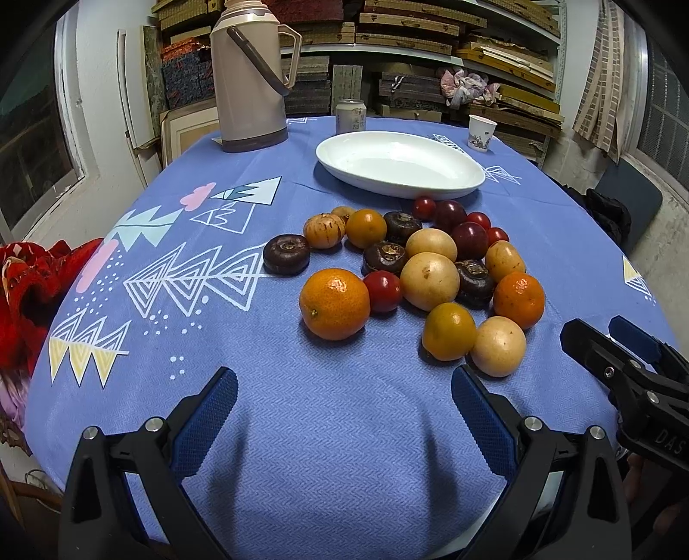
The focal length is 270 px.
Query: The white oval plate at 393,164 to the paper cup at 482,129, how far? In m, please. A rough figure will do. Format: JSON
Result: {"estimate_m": 0.31}
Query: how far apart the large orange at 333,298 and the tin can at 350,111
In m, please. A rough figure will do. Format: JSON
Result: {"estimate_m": 0.47}
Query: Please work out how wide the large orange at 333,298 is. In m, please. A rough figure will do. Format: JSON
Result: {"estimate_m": 0.04}
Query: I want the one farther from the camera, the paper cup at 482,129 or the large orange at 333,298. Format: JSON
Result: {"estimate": "paper cup"}
